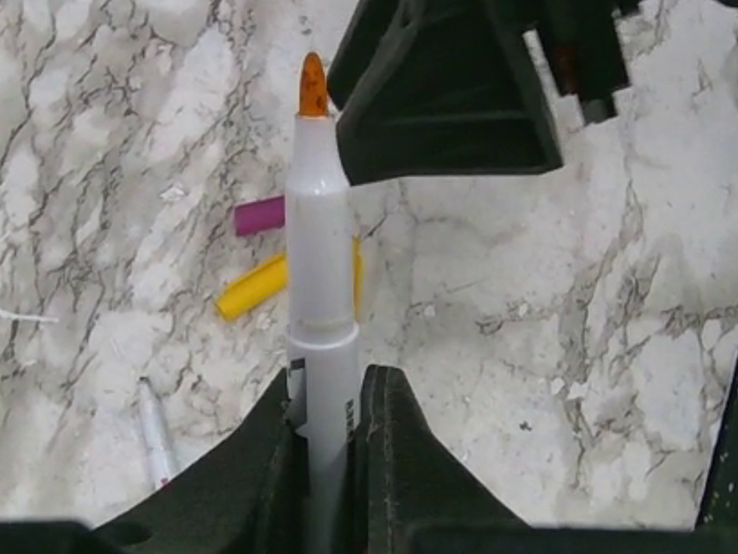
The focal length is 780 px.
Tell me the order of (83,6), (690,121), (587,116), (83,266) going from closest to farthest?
(587,116) < (83,266) < (83,6) < (690,121)

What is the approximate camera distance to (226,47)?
368 mm

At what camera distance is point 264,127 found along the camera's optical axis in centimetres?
36.0

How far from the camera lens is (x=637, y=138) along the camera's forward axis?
409 mm

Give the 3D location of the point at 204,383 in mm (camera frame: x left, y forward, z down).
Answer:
(67, 318, 43)

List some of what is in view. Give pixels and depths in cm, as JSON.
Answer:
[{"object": "orange-tipped pen", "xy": [322, 260], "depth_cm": 9.7}]

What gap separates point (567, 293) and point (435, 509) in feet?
0.998

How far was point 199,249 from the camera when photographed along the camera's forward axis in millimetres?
335

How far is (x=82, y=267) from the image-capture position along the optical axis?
1.053 feet

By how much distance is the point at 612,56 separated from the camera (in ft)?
0.674

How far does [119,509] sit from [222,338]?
3.04 inches

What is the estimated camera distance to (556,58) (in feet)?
0.701

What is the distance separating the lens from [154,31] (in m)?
0.362

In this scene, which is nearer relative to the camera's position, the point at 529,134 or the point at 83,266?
the point at 529,134

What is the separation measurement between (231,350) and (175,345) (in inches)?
0.89

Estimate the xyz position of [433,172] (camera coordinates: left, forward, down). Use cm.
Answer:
(-2.1, 25.1, -3.3)

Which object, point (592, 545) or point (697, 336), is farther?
point (697, 336)

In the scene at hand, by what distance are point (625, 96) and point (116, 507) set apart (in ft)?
1.049
